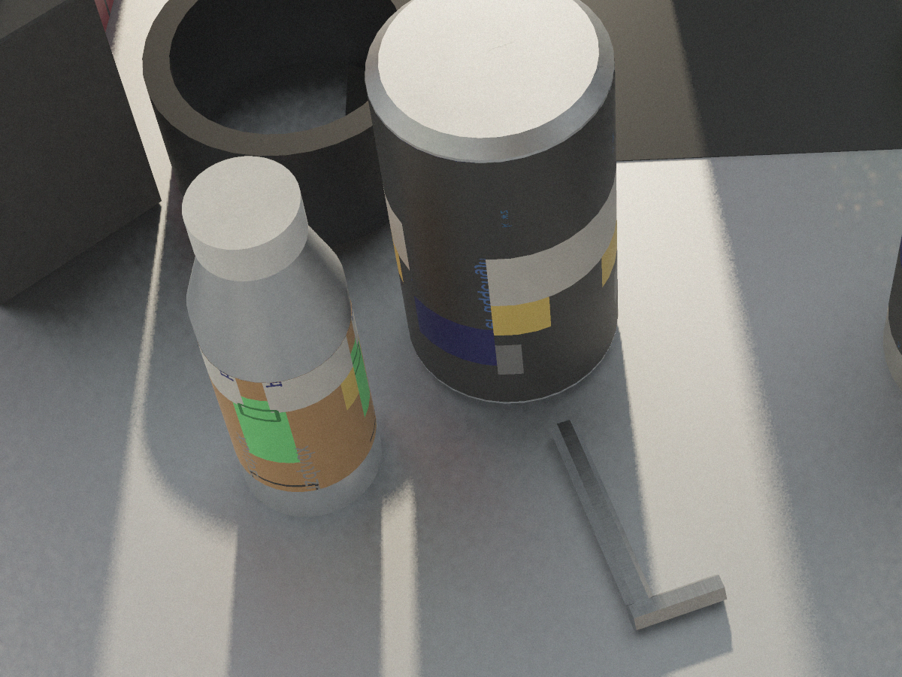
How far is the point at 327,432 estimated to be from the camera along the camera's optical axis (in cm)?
51.0

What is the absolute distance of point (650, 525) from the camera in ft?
1.746

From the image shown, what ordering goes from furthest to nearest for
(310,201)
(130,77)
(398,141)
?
(130,77) > (310,201) > (398,141)

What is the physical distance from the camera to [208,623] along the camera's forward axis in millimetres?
526

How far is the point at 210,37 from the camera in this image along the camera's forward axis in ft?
2.029

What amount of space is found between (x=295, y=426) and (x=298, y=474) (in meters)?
0.025

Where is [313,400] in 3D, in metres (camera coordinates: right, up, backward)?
(-0.037, -0.017, -0.495)

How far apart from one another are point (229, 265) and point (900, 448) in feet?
0.700

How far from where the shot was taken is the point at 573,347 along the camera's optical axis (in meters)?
0.541

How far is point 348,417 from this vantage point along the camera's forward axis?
20.21 inches

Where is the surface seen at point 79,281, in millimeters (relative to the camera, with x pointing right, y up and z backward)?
(-123, 19, -601)

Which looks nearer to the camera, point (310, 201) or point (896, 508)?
point (896, 508)

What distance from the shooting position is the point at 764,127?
24.19 inches

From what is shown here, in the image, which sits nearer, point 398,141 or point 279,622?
point 398,141

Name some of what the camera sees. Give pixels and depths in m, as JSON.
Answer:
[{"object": "bottle", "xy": [279, 339], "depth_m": 0.471}, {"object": "hex key", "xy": [619, 545], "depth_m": 0.521}]

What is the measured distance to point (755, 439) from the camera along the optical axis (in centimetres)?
54.6

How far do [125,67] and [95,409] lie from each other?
0.479ft

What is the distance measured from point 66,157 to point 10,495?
0.107 meters
